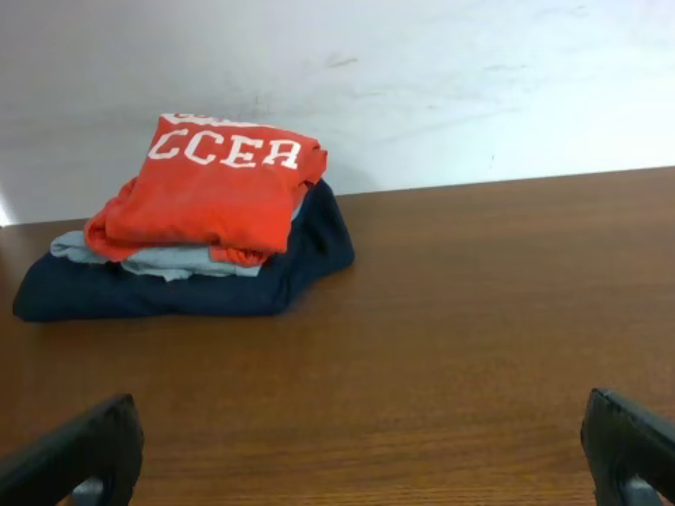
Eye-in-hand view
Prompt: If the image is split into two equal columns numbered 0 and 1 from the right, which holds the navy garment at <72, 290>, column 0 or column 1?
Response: column 1

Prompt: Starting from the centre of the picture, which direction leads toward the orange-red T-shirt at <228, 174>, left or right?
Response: left

